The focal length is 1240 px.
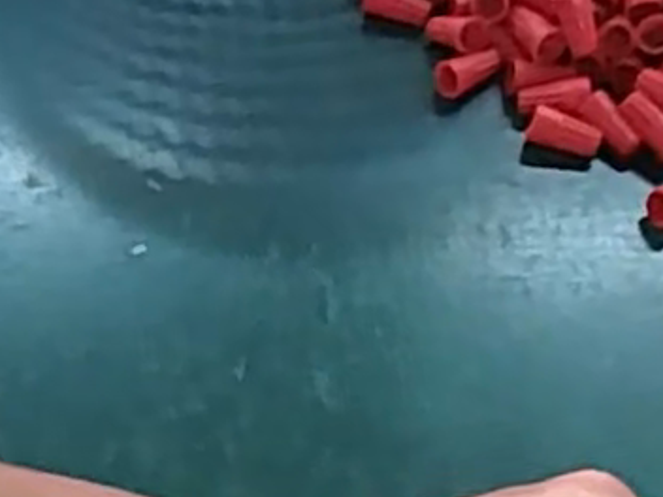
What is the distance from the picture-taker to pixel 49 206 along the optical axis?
1.275 ft

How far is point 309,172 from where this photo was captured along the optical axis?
0.40m

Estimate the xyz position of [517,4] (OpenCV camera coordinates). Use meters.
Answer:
(0.059, -0.078, 0.422)

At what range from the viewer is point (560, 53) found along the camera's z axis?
1.368 feet

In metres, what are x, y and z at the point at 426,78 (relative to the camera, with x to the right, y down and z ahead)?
(0.031, -0.057, 0.433)

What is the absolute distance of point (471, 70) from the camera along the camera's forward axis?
0.42 metres

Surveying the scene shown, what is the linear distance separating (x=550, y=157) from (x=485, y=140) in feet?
0.07

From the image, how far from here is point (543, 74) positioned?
41.6 cm

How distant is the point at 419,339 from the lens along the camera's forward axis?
0.36m

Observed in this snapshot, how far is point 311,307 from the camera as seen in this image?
363 mm

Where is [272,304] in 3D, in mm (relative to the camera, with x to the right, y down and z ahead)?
(-18, 17, 364)

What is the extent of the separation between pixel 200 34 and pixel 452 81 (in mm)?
90

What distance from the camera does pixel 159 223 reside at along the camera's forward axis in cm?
38.5

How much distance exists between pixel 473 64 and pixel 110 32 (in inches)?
5.03

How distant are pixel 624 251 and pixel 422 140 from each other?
75mm

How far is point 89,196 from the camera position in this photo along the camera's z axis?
1.285 ft
